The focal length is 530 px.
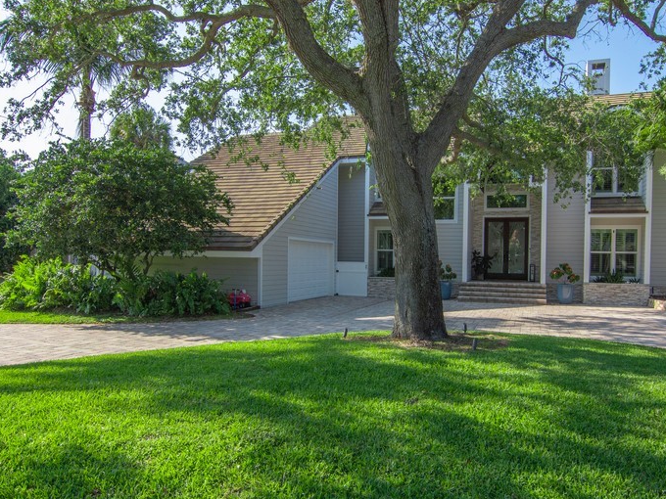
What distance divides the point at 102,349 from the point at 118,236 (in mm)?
4204

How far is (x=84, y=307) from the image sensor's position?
43.4 feet

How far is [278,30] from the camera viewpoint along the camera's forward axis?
9931 millimetres

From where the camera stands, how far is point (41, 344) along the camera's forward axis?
29.9 feet

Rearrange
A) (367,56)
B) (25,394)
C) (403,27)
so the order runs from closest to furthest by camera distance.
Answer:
(25,394), (367,56), (403,27)

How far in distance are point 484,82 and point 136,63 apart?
22.7 feet

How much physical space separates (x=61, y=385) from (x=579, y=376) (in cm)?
542

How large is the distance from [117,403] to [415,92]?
7.56 meters

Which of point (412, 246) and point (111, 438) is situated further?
point (412, 246)

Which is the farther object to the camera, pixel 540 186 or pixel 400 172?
pixel 540 186

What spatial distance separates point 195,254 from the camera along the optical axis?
1412 cm

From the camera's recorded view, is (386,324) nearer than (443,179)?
Yes

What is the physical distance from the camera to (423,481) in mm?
3047

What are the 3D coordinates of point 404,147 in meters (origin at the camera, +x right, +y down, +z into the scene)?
(1.04, -1.47, 7.61)

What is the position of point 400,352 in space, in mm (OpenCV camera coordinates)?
(883, 1345, 6745)

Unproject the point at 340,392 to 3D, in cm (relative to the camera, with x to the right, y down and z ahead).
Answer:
(8, 134, 485)

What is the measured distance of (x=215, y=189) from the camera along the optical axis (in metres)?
13.8

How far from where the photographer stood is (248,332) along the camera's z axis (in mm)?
10577

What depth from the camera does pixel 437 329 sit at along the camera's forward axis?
25.3 ft

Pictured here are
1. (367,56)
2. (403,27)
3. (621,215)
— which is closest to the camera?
(367,56)

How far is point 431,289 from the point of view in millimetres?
7704

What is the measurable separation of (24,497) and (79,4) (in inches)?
326

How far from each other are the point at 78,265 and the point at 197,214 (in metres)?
4.17
